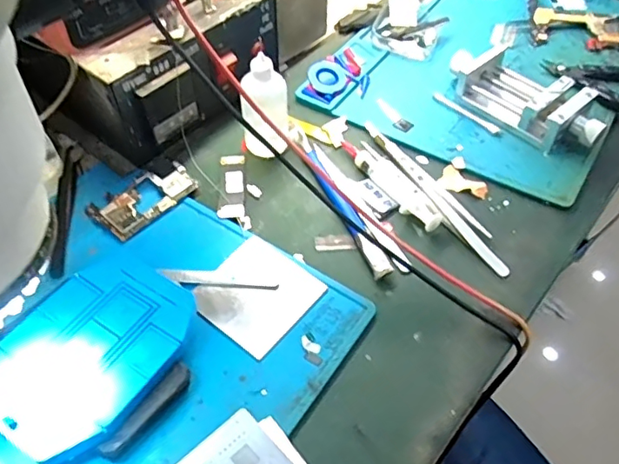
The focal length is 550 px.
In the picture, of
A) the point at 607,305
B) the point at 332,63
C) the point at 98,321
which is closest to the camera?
the point at 98,321

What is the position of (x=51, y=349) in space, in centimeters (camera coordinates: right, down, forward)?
(-14.6, 6.7, 30.8)

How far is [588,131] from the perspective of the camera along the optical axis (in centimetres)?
42.7

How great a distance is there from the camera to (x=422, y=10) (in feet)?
1.814

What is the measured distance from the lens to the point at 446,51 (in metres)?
0.533

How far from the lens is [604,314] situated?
4.069 ft

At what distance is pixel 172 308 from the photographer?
0.326 m

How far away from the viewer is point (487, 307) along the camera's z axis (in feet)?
1.133

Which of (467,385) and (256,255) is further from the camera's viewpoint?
(256,255)

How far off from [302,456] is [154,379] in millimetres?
91

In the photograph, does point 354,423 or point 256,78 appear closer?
point 354,423

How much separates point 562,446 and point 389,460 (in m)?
1.163

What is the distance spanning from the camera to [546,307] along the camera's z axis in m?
1.228

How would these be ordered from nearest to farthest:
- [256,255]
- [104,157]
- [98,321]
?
[98,321] → [256,255] → [104,157]

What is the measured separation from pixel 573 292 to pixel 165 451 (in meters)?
1.140

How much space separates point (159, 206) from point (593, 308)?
3.783ft

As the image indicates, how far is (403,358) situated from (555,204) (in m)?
0.174

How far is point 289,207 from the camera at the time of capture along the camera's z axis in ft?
1.342

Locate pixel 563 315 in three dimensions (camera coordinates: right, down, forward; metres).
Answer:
(0.567, 0.187, 1.218)

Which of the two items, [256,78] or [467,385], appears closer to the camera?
[467,385]

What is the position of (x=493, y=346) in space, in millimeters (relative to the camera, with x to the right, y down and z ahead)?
(113, 70, 336)

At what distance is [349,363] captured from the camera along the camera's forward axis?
33.0 centimetres

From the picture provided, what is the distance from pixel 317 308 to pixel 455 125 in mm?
216
